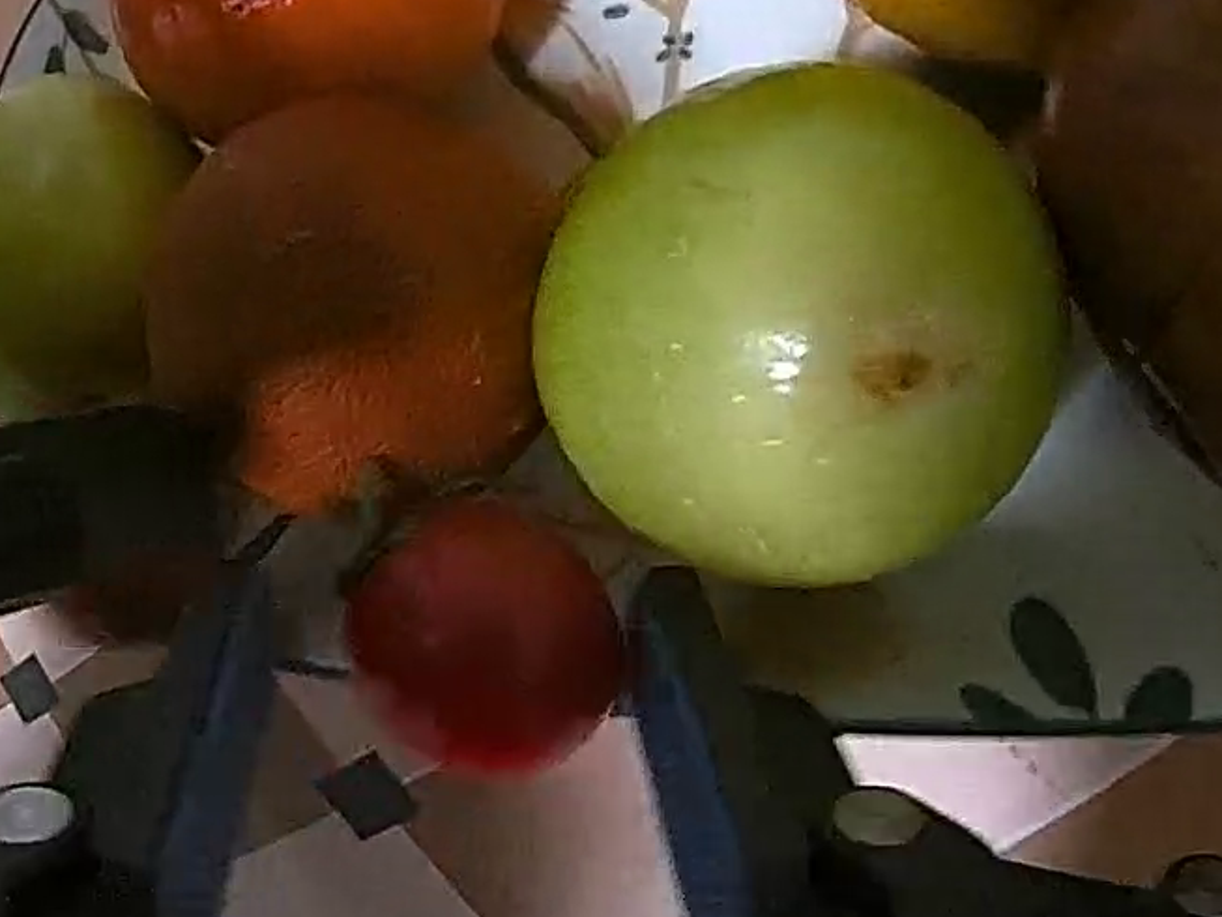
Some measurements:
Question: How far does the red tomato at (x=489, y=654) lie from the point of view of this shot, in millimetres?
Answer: 113 mm

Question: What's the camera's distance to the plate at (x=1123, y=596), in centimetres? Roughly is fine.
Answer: 11 cm

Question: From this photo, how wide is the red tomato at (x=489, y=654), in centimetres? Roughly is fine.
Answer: 3 cm

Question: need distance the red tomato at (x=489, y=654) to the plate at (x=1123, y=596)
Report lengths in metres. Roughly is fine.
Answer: 0.07 m

